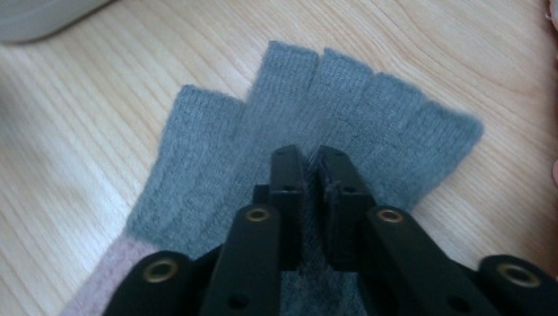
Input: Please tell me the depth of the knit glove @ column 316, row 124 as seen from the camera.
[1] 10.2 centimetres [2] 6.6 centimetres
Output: 1
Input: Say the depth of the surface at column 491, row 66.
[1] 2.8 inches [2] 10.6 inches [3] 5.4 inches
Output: 3
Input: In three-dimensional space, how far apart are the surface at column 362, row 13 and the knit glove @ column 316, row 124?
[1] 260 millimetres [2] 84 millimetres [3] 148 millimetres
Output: 2
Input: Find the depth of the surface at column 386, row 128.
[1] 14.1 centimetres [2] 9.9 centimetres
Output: 2
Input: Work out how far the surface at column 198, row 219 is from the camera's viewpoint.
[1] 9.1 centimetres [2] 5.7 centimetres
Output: 1
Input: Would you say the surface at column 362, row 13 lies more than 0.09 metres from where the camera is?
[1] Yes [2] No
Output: 1
